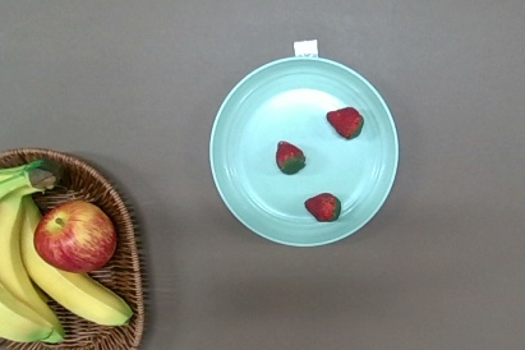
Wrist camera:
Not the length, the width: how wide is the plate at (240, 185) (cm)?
About 20 cm, judging by the image.
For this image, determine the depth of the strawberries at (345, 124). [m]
Estimated at 0.51 m.
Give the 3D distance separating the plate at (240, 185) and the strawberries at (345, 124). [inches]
Close to 5 in.
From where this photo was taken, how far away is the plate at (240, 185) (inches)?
That's 21 in.
